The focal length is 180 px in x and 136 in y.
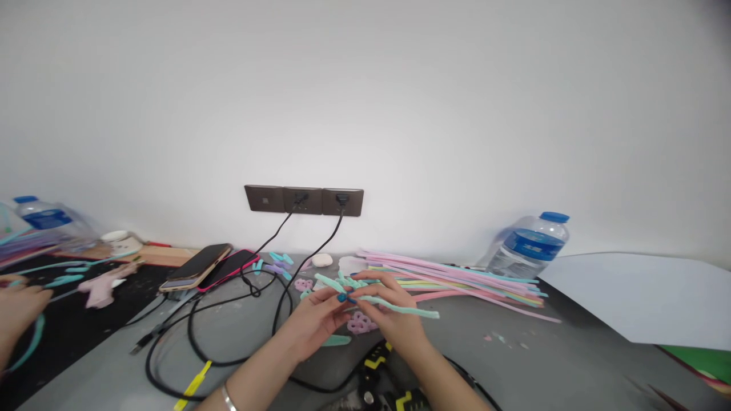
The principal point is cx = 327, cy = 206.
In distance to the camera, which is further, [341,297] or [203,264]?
[203,264]

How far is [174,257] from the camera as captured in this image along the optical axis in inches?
19.42

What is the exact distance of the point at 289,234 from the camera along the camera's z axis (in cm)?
46.6

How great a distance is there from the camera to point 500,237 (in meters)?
0.40

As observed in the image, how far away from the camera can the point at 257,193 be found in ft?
1.28

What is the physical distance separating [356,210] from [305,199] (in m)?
0.11

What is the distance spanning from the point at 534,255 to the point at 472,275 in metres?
0.12

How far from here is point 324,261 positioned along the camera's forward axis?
44.1 cm

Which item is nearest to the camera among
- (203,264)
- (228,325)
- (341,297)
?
(341,297)

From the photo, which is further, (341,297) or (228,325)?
(228,325)

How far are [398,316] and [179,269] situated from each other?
20.38 inches

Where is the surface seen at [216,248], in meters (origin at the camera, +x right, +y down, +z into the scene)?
(-0.329, 0.167, 0.530)

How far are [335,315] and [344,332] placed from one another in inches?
2.34

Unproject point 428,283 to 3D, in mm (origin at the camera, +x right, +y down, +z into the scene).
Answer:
(208, 210, 366)

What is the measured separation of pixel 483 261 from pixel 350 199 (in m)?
0.40

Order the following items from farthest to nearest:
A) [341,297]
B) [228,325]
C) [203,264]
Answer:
[203,264], [228,325], [341,297]

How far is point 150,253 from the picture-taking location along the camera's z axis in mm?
522

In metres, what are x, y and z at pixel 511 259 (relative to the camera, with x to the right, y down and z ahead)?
(0.383, 0.146, 0.370)

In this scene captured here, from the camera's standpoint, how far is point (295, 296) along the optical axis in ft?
1.20

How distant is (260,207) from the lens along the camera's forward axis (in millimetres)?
415

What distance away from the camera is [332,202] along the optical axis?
0.38 metres

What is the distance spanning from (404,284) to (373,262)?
81 millimetres
